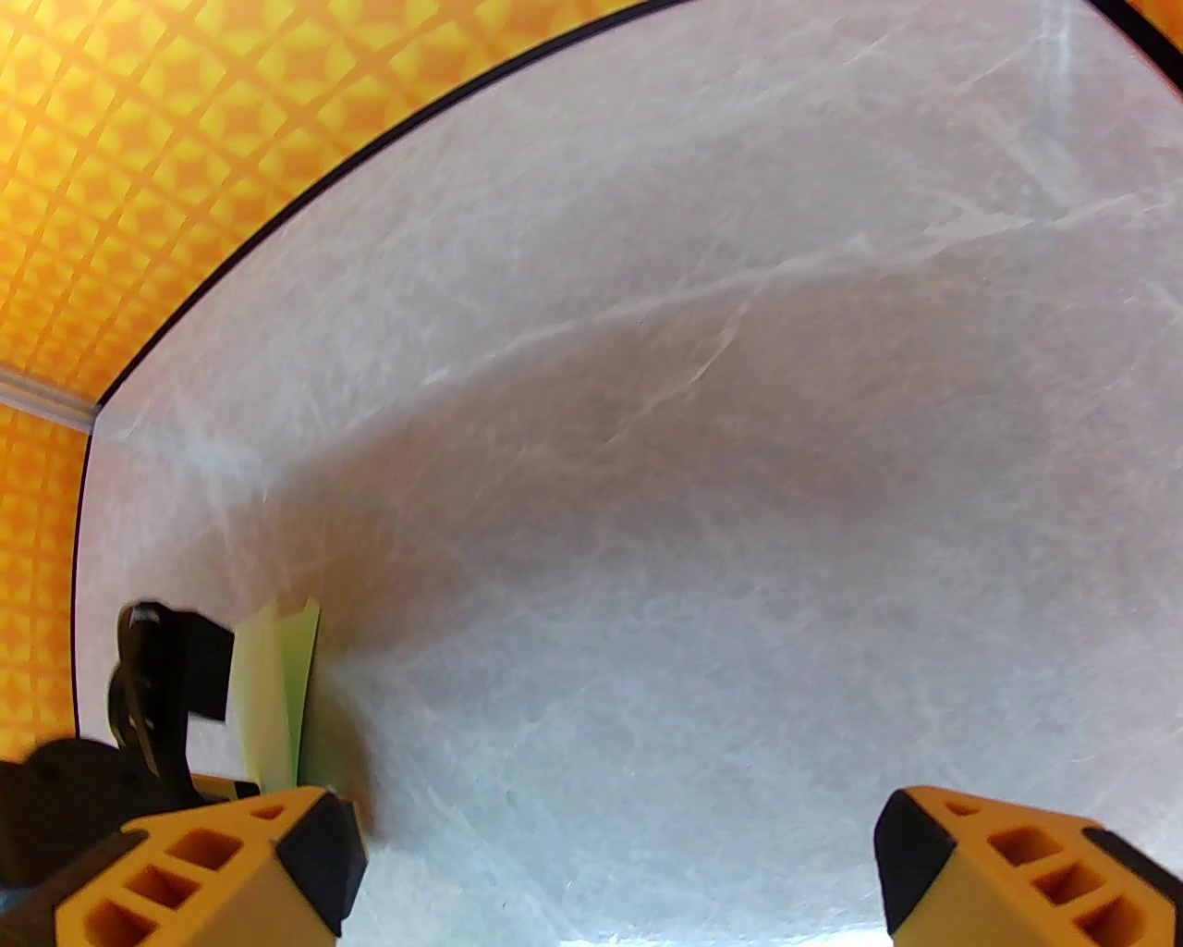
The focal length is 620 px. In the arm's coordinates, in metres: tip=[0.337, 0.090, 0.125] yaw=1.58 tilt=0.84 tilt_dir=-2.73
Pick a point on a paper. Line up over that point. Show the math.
Paper: pixel (273, 649)
Going straight down, the gripper lands at: (751, 739)
Gap right in the image ≈ -0.267 m
Gap up in the image ≈ 0.031 m
Image right, in the arm's axes = (cos(yaw), sin(yaw)) = (cos(1.58), sin(1.58)) = (-0.009, 1.000)
Image up, in the arm's axes = (-sin(yaw), cos(yaw)) = (-1.000, -0.009)
Move = gap right * image right + gap up * image up = -0.267 * (-0.009, 1.000) + 0.031 * (-1.000, -0.009) = (-0.029, -0.267) m
New position = tip + move = (0.337, 0.090) + (-0.029, -0.267) = (0.308, -0.177) m
Distance to move = sqrt((-0.029)^2 + (-0.267)^2) = 0.269 m
Lined up before moving (within 0.02 m)? 0.269 >= 0.02, so no
